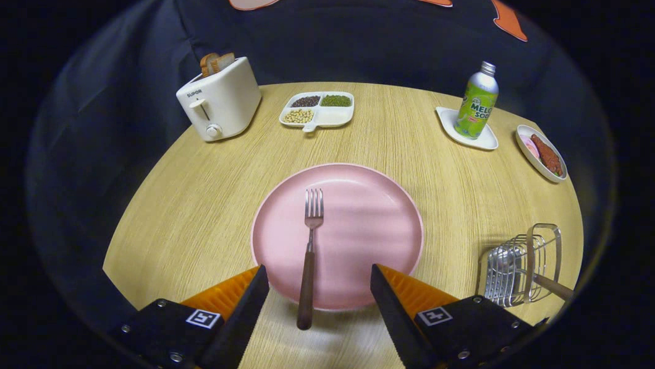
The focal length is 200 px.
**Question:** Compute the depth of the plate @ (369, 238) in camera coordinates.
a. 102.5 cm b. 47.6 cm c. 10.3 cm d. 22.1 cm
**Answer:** d

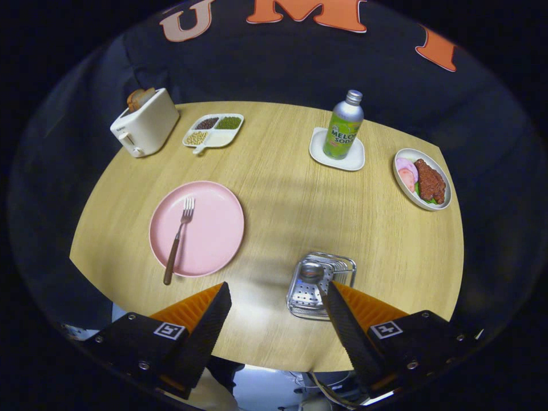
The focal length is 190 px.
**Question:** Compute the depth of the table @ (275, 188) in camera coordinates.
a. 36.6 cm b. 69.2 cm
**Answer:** a

